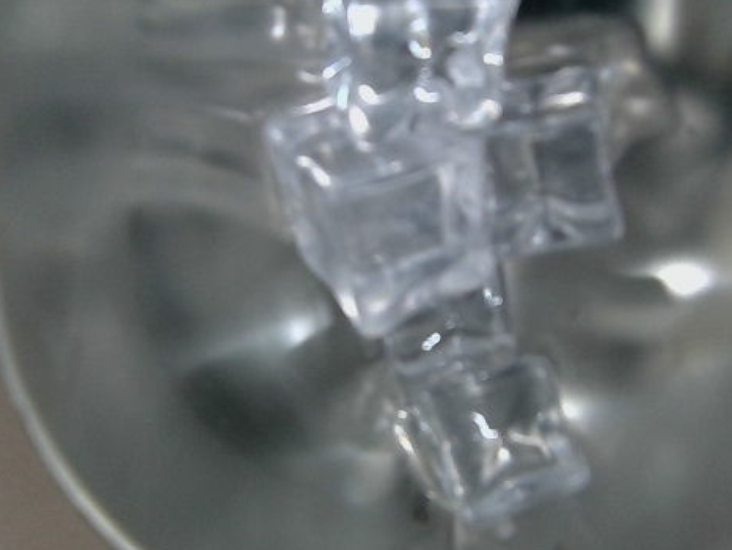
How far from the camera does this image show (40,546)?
290mm

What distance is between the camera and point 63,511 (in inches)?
11.36

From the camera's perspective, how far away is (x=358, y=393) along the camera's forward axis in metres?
0.189

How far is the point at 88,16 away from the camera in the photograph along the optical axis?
0.538 ft
